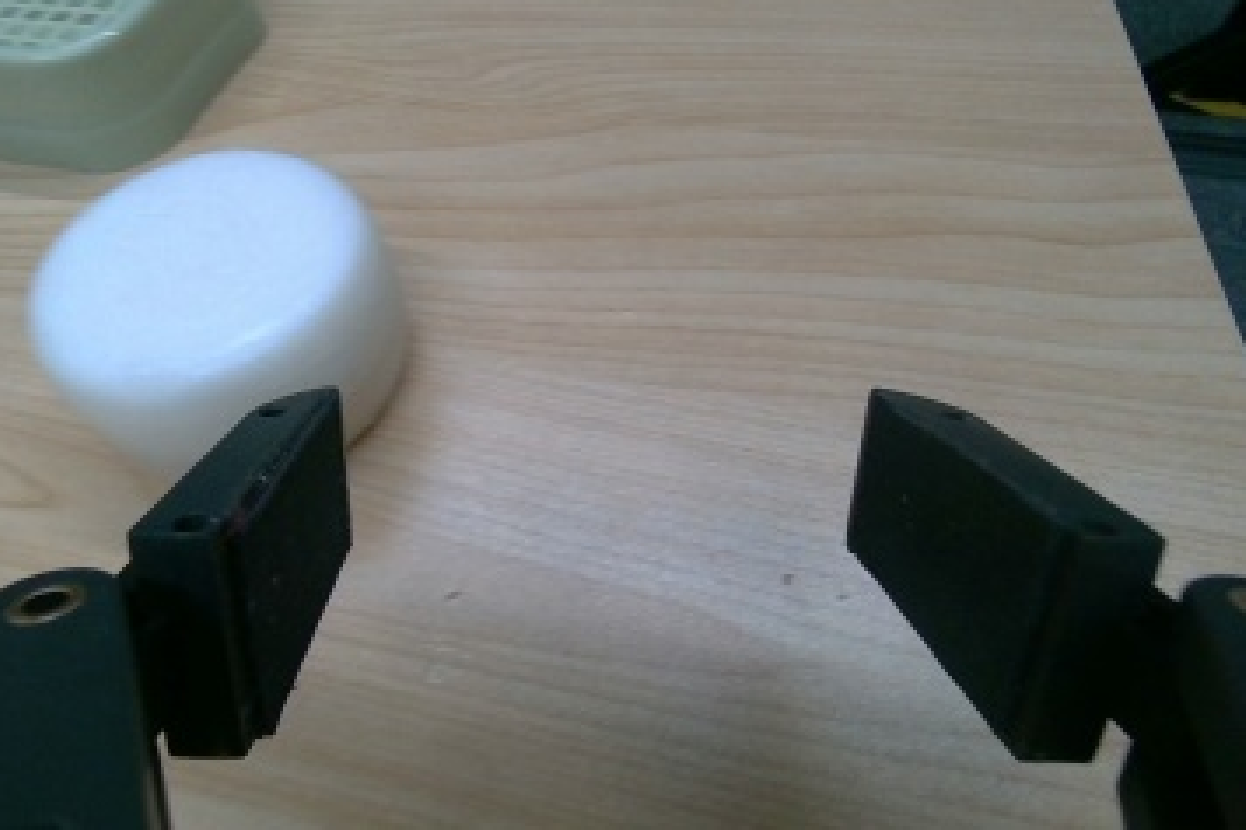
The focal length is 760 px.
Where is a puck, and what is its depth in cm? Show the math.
Pixel: (218, 306)
Edge pixels: (36, 350), (392, 273)
Size in pixels = sqrt((392 - 36)**2 + (350 - 273)**2) = 364 px
True size ~ 6.2 cm
Distance from the camera = focal length * true size / size in pixels = 760 * 6.2 / 364 = 12.9 cm
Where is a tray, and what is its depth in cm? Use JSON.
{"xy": [22, 68], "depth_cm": 18.9}
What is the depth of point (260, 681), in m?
0.069
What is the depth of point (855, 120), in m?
0.199
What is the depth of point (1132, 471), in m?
0.138
